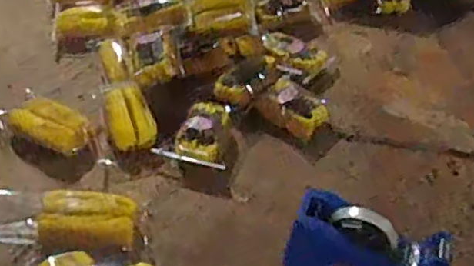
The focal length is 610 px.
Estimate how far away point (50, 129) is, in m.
0.89
